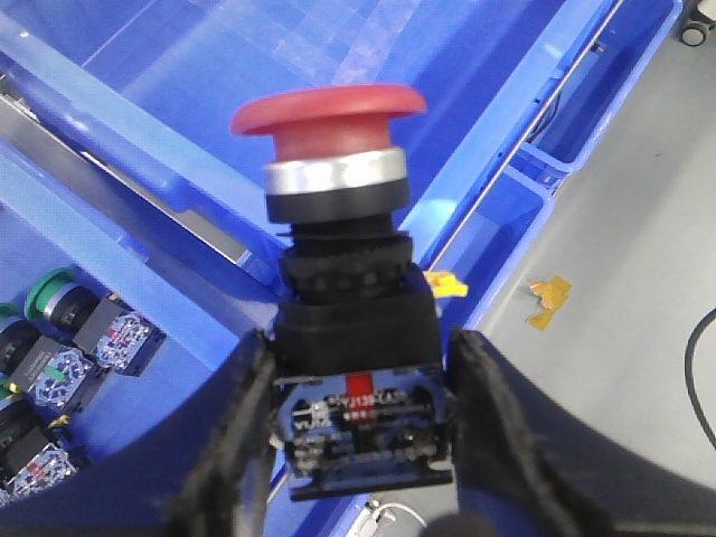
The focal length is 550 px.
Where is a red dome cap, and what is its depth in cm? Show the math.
Location: (327, 122)
Endpoints: (233, 133), (418, 112)
Span in the image = sqrt((418 - 233)**2 + (133 - 112)**2) = 186 px
True span ~ 3.8 cm
Depth = focal length * true span / span in the image = 550 * 3.8 / 186 = 11.2 cm
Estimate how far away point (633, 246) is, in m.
1.259
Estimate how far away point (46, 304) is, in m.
0.339
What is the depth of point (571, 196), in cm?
130.9
